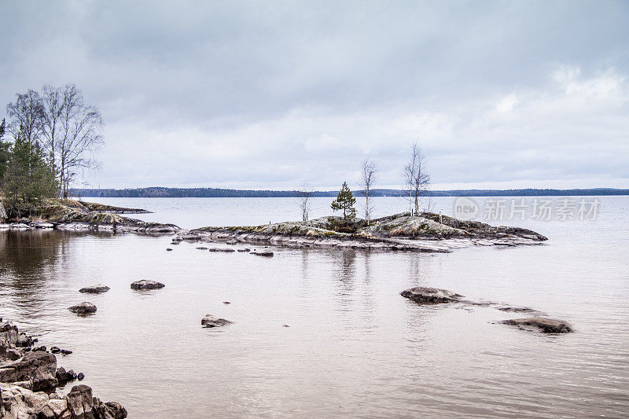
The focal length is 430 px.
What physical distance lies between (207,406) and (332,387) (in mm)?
2660

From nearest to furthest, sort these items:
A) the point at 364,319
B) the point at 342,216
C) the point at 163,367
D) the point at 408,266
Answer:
the point at 163,367, the point at 364,319, the point at 408,266, the point at 342,216

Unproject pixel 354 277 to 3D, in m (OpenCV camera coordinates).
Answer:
(2.28, 3.88, 24.53)

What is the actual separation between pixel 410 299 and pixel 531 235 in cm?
3975

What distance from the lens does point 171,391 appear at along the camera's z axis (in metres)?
8.94

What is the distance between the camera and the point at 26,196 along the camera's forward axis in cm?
6612

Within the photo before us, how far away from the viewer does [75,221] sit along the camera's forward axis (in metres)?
67.2

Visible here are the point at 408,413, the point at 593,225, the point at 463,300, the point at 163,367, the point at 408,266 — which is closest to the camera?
the point at 408,413

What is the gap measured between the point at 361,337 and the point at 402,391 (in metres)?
3.79

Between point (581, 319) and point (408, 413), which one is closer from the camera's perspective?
point (408, 413)

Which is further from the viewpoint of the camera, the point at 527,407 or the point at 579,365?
the point at 579,365

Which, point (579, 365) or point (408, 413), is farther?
point (579, 365)

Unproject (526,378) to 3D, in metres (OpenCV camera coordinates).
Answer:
(4.83, 3.85, 9.73)

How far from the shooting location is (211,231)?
5578 cm

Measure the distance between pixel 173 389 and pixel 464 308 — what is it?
11.7m

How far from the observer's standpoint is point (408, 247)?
41219 millimetres

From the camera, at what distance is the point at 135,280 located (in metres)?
22.6

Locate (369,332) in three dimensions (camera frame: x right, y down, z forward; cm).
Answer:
(173, 383, 1335)

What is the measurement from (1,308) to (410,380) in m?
14.5

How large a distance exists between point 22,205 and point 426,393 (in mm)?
74356

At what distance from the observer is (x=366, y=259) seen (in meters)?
33.9

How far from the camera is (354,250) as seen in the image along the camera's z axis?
4109cm

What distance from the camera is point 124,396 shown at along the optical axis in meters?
8.68
